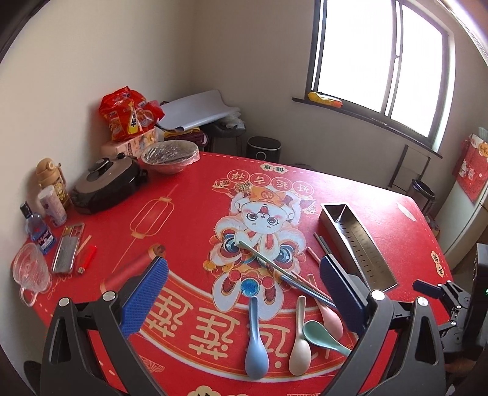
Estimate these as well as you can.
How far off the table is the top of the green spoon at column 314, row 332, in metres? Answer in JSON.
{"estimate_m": 0.021}
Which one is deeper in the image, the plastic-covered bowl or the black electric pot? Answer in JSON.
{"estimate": "plastic-covered bowl"}
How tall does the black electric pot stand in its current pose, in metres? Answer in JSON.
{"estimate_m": 0.091}
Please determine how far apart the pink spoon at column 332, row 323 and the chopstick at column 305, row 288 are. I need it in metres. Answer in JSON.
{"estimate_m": 0.089}
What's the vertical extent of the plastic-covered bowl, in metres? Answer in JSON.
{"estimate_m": 0.078}
